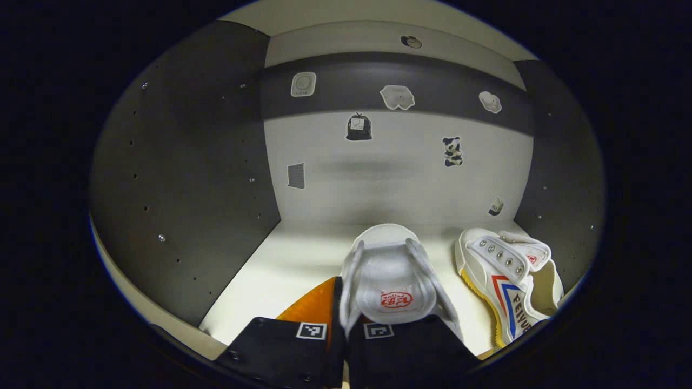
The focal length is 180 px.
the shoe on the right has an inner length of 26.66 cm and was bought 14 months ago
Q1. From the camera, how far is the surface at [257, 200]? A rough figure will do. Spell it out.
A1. Twenty-three centimetres.

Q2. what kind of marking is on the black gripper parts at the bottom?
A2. square black and white tags

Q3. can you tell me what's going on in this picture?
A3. a gripper camera looks into a compartment with dark side walls, pictures stuck on the back wall and a pair of white shoes near the gripper.

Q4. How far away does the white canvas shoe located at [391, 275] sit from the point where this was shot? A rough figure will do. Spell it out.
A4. Fourteen centimetres.

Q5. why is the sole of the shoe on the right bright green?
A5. it isn't green, it's yellowish

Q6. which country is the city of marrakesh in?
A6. morocco

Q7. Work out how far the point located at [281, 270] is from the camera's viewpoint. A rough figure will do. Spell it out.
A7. Nineteen centimetres.

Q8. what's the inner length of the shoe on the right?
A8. 26.66 cm

